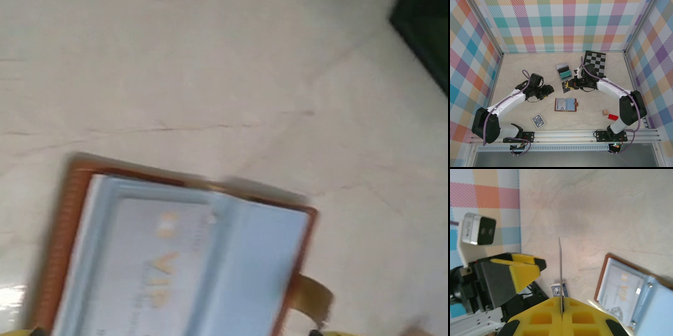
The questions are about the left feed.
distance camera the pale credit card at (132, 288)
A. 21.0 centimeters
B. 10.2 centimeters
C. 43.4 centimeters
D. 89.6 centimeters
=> A
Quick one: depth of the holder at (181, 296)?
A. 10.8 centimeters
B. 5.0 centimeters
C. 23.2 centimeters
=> C
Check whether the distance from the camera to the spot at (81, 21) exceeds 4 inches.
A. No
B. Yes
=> B
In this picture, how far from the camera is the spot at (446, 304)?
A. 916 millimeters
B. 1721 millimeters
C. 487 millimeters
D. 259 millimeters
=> C
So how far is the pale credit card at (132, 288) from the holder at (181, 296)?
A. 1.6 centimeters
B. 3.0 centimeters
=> B
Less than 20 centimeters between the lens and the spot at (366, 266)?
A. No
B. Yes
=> A
